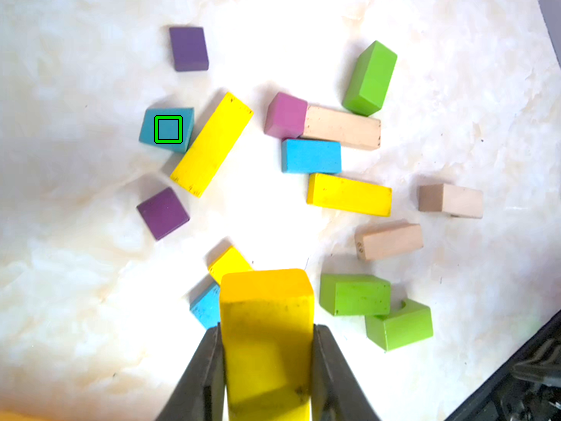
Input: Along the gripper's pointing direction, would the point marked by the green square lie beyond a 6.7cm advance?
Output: Yes.
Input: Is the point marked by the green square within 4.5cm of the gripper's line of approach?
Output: No.
